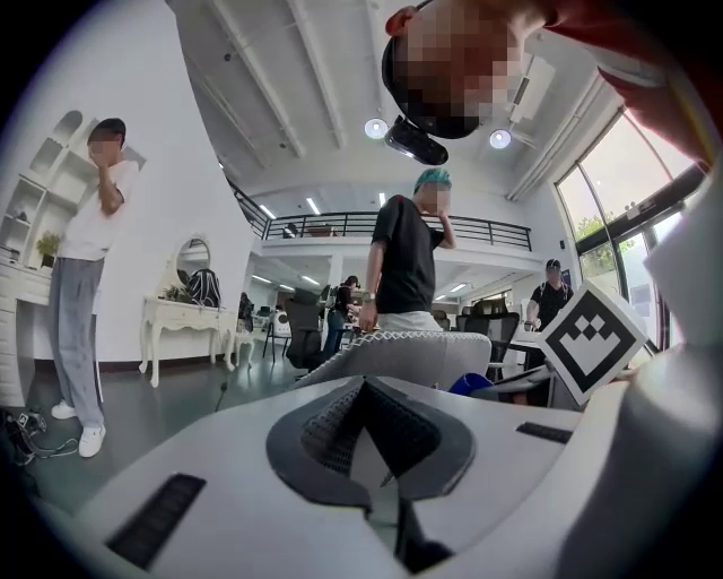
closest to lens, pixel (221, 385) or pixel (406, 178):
pixel (221, 385)
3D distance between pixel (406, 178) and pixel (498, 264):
3.62 metres
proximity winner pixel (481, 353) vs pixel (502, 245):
pixel (481, 353)
